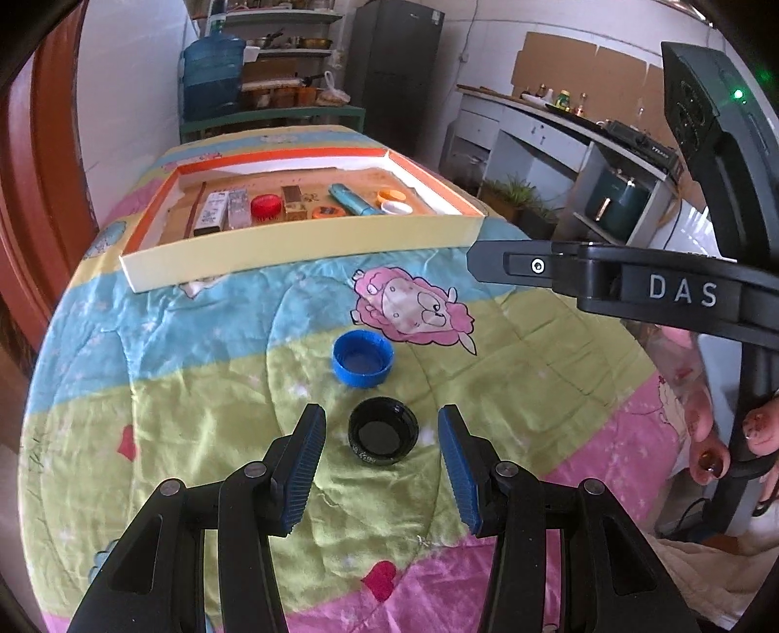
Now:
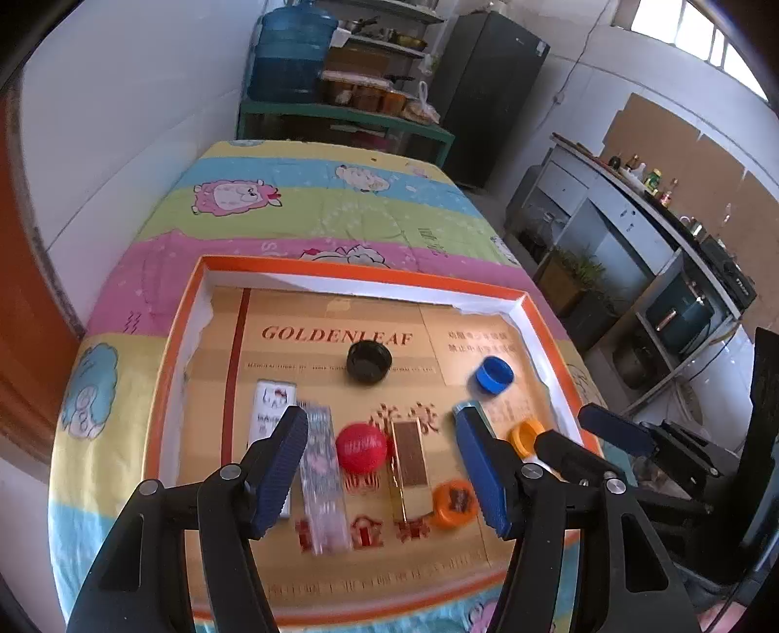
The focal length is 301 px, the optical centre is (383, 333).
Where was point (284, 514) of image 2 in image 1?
[216, 226]
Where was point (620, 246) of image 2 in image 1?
[542, 163]
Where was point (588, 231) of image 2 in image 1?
[510, 159]
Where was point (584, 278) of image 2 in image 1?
[518, 199]
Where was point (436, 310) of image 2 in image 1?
[325, 170]
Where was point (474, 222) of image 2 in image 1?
[367, 143]
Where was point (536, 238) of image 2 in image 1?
[468, 181]
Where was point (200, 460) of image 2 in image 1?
[173, 231]
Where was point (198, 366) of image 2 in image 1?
[176, 207]
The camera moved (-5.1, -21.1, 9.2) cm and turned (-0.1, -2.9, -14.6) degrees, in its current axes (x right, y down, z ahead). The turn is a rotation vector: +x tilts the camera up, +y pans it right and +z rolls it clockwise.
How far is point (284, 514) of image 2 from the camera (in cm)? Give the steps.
Match in image 1: (216, 226)
Lens distortion: too large to triangulate
Estimated depth ≈ 12.5 cm
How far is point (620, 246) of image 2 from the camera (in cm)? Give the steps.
Match in image 1: (542, 163)
Lens distortion: too large to triangulate
Estimated depth ≈ 113.2 cm
